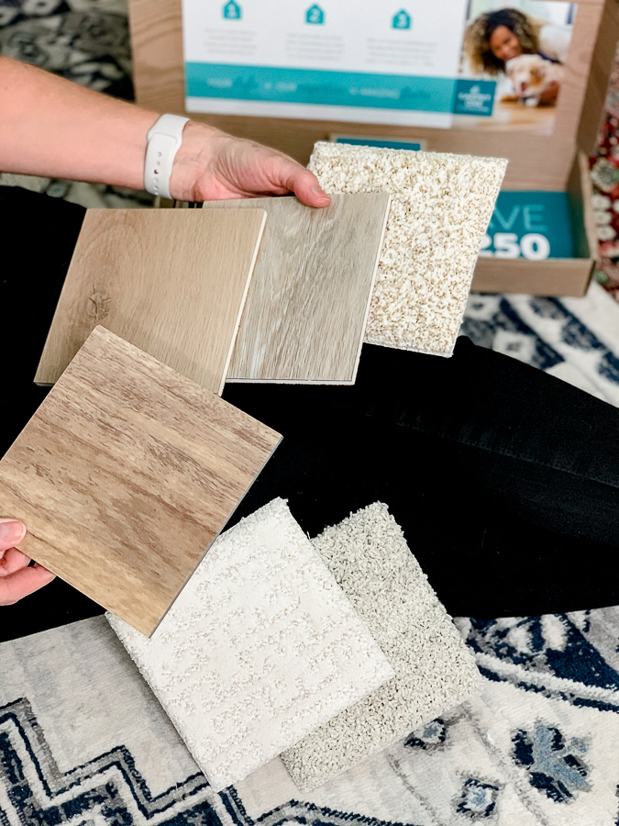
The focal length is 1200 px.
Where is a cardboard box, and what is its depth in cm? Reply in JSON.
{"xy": [551, 267], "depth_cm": 102.1}
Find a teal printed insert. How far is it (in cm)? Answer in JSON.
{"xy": [320, 87], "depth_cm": 107.1}
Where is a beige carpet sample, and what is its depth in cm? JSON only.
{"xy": [397, 637], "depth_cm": 78.9}
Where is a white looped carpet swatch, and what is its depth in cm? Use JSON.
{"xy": [256, 648], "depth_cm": 76.5}
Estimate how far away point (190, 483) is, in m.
0.718
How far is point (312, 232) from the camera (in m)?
0.780
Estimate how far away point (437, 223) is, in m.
0.779
